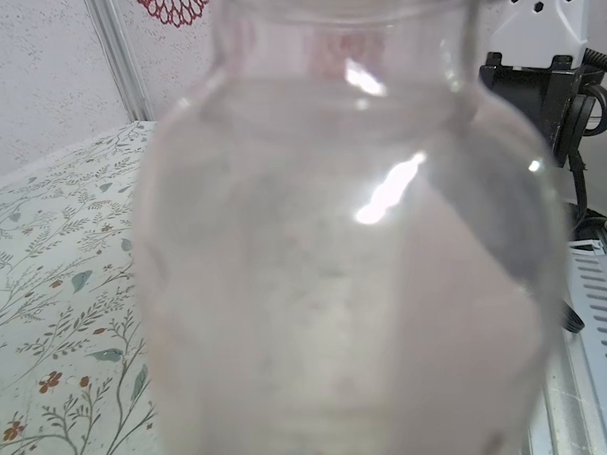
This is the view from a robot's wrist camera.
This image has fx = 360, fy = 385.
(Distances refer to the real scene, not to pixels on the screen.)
### how far the spot at [554, 377] from the spot at [34, 396]
Round it.
37 centimetres.

### Depth order question: does the spot at [111, 41] come after the spot at [152, 346] going away from the camera?
Yes.

### If I'm looking through this camera, how far away is the spot at [2, 351]? Round it.
32 centimetres.

### In this picture, how far from the camera is the spot at [554, 377]? Round it.
22 centimetres.

